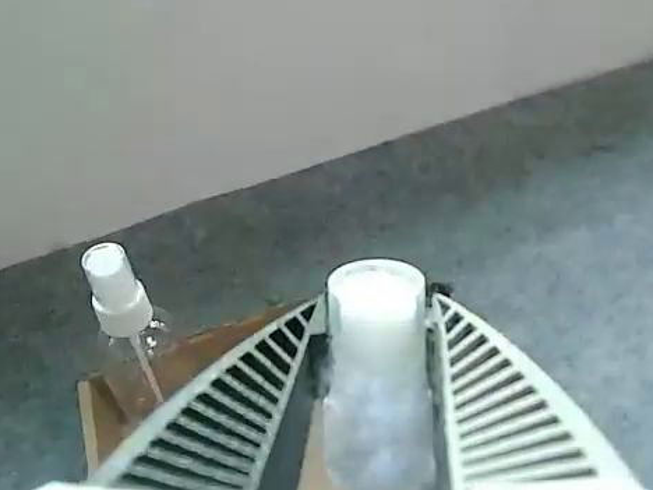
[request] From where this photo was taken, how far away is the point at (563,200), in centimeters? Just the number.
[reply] 48.2
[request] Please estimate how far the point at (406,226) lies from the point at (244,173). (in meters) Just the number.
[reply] 0.138
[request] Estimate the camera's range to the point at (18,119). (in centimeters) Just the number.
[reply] 40.6
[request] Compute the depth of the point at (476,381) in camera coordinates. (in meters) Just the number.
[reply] 0.106
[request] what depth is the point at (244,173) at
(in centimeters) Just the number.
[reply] 50.8
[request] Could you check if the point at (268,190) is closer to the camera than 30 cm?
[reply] no
